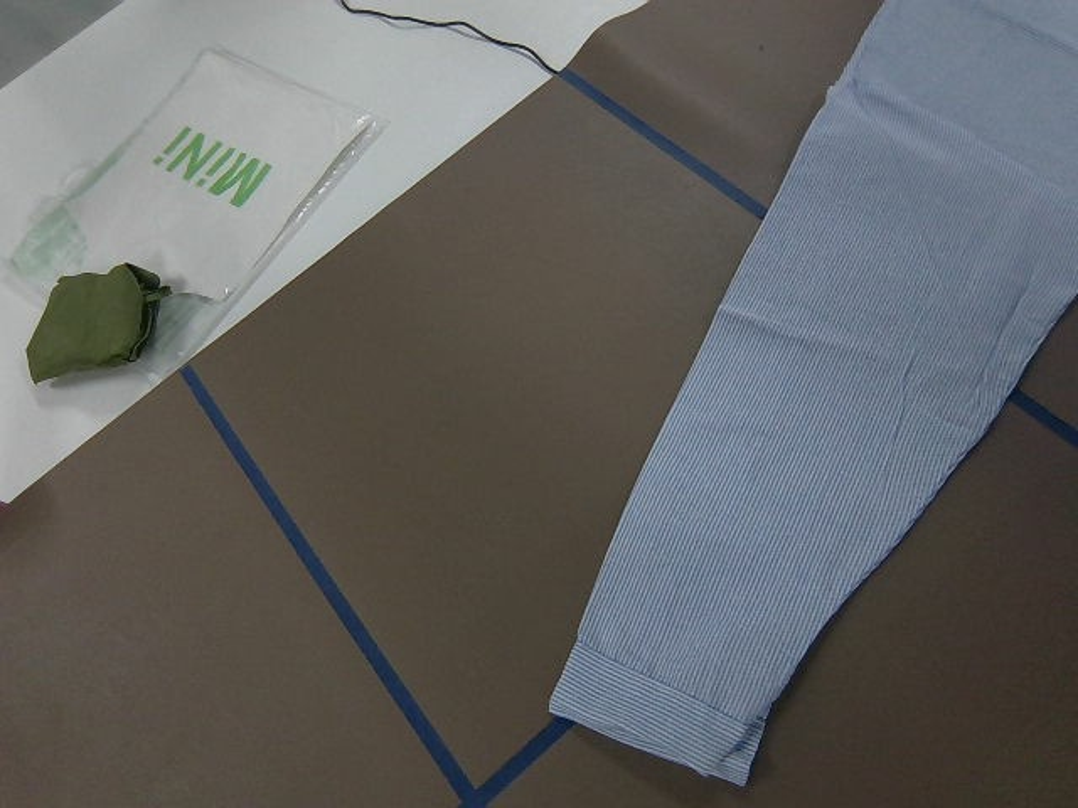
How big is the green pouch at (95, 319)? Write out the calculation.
Physical span ≈ 12.7 cm
Edges: (33, 333), (157, 306)
Span in the image = √((157 - 33)² + (333 - 306)²) = 127 px
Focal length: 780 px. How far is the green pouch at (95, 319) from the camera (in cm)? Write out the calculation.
Depth = focal length × physical span / span in the image = 780 × 12.7 / 127 = 78.0 cm
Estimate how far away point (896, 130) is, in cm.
57.4
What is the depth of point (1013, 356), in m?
0.489
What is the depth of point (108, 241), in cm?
84.9
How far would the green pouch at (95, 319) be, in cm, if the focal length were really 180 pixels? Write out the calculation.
Depth = focal length × physical span / span in the image = 180 × 12.7 / 127 = 18.0 cm
